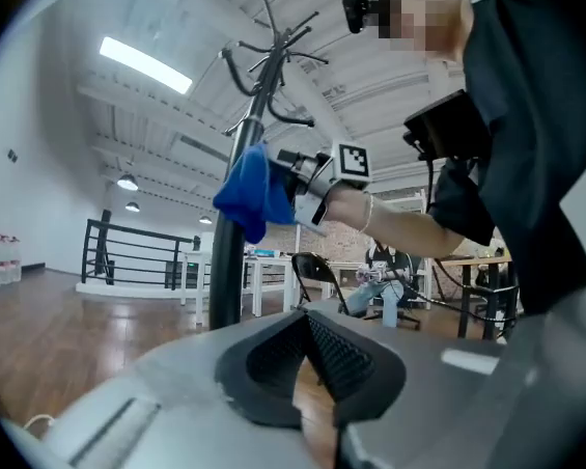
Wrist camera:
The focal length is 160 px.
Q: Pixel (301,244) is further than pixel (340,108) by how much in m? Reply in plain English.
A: It's 2.43 meters deeper.
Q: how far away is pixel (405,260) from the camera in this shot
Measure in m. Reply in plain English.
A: Depth: 1.34 meters.
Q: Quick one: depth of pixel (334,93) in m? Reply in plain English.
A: Looks like 1.69 meters.
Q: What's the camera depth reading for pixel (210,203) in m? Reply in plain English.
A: The depth is 5.94 meters.
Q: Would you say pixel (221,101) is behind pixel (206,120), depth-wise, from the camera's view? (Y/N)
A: N
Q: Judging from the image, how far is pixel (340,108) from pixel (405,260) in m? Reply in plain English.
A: Around 2.30 meters.
